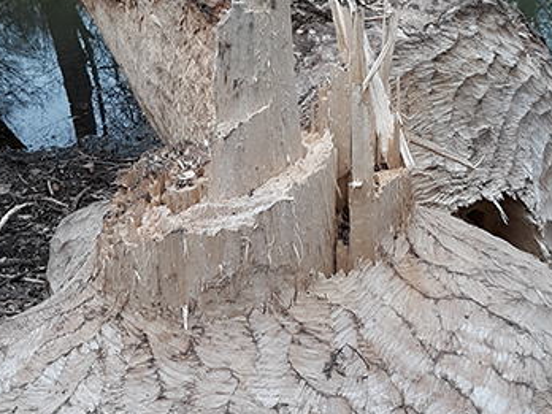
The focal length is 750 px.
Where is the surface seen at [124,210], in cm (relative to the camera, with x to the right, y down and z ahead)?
(-21, 0, 105)

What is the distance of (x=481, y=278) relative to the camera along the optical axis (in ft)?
3.32

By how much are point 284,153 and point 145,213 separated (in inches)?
8.2

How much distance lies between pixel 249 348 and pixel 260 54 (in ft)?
1.27

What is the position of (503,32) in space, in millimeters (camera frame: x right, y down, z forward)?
(531, -407, 1750)

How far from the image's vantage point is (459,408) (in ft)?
2.72

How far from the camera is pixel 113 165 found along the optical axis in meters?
3.30

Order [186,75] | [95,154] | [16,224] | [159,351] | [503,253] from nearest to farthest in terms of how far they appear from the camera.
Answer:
[159,351] → [503,253] → [186,75] → [16,224] → [95,154]

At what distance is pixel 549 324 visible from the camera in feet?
3.11

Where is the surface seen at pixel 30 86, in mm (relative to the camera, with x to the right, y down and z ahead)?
(-1488, -733, 4582)

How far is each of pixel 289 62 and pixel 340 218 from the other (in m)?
0.23

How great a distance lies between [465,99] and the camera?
5.23ft

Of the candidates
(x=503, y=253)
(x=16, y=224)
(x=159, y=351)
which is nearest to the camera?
(x=159, y=351)

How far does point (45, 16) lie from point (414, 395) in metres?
5.26

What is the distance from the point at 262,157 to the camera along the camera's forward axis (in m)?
1.02

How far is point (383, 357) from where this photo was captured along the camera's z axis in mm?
896

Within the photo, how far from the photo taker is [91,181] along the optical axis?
3158 mm

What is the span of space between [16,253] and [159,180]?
1703 mm

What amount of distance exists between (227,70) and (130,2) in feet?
3.35

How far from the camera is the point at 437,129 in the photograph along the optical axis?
155 centimetres

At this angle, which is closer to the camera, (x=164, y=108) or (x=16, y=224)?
(x=164, y=108)

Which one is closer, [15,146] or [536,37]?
[536,37]

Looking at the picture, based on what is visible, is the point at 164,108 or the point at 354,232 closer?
the point at 354,232
